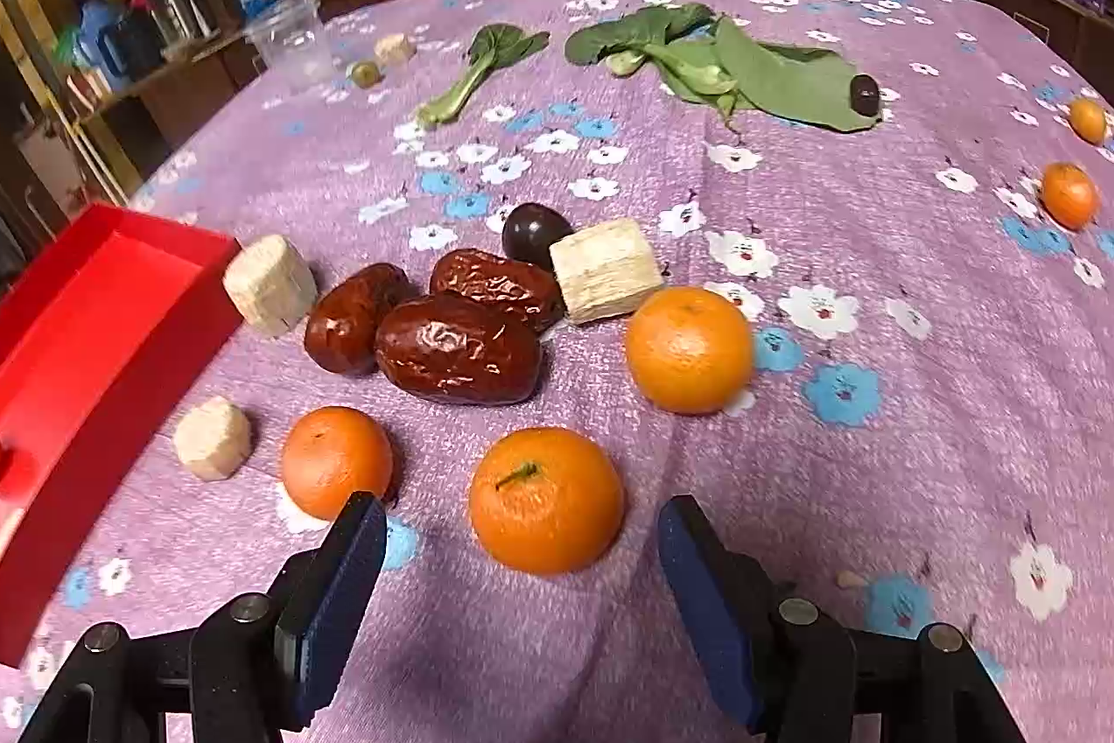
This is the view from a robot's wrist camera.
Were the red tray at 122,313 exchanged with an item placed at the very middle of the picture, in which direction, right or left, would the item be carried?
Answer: Left
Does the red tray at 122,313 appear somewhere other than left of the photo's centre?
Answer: No
